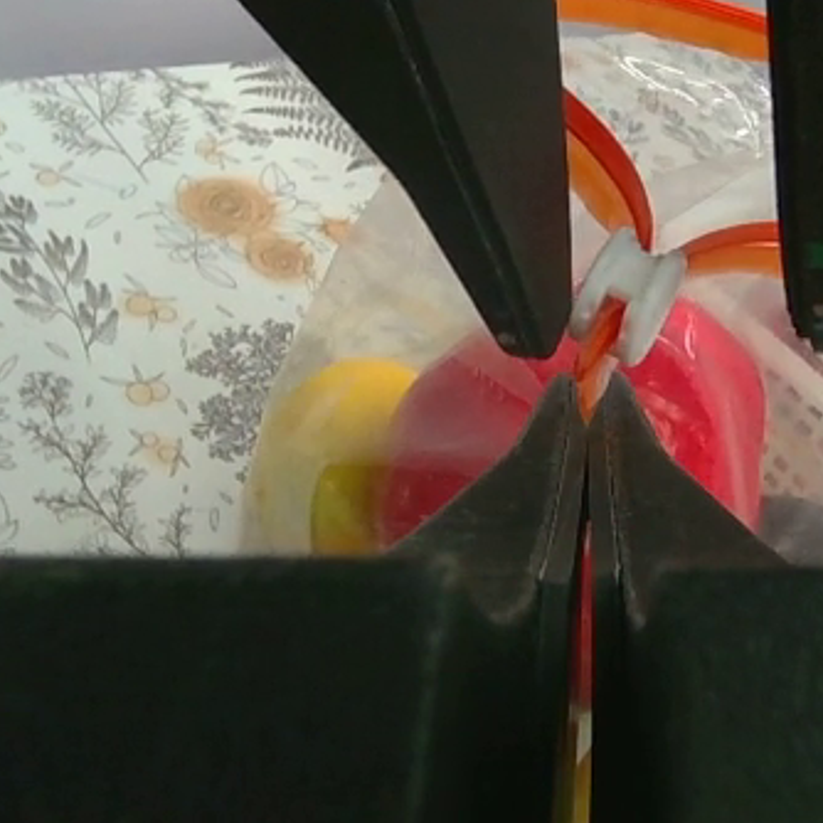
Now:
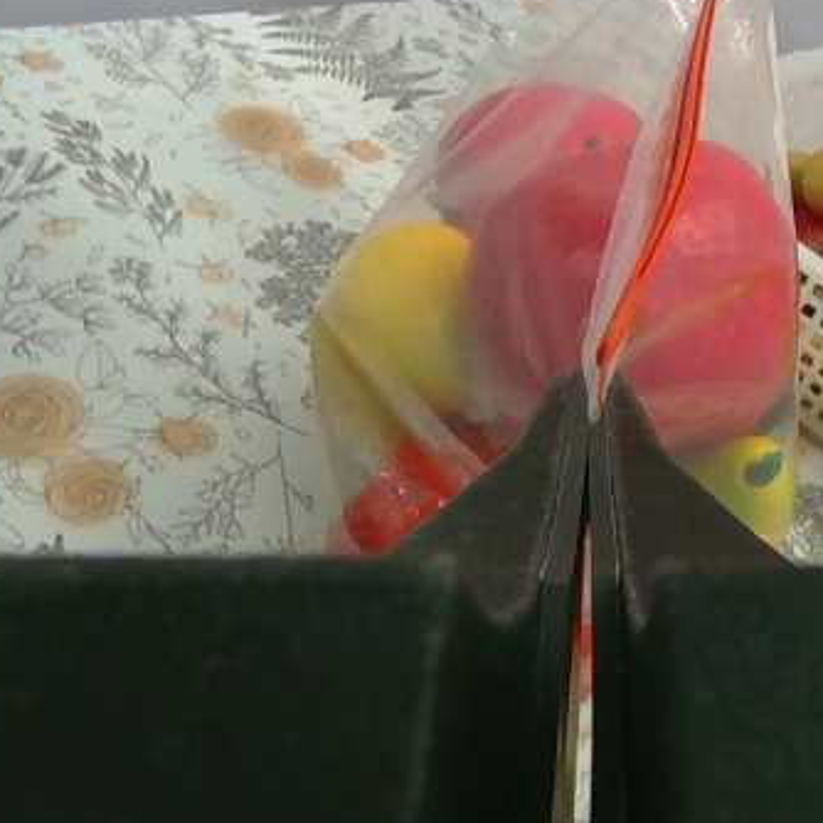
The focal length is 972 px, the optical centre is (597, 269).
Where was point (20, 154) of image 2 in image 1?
out of view
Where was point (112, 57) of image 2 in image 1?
[63, 119]
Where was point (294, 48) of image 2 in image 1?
[276, 106]
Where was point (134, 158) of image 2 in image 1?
[70, 244]
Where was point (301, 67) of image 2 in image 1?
[282, 129]
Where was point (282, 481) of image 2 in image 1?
hidden
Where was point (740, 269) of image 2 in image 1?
hidden
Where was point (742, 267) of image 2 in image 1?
hidden
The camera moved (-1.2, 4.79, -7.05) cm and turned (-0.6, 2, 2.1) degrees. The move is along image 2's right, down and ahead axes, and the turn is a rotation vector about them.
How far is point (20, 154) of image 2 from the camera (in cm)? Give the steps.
Match in image 1: out of view, so can't triangulate
Depth by eye ≈ 44.9 cm
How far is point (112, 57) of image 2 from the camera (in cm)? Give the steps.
Match in image 1: (63, 119)
Lens distortion: small
Corrected for the turn = (63, 119) rotated by (0.6, -2, -2.1) degrees = (12, 126)
Disparity in x = 12 − 112 = -100 px
Pixels from centre = 12 − 597 = -585 px
Depth = (focal length × move right − pixels from centre × move ahead) / disparity = (972 × (-1.2) − (-585) × (-7.05)) / (-100) = (-1166.4 − 4124.25) / (-100) = -5290.65 / (-100) = 52.9 cm
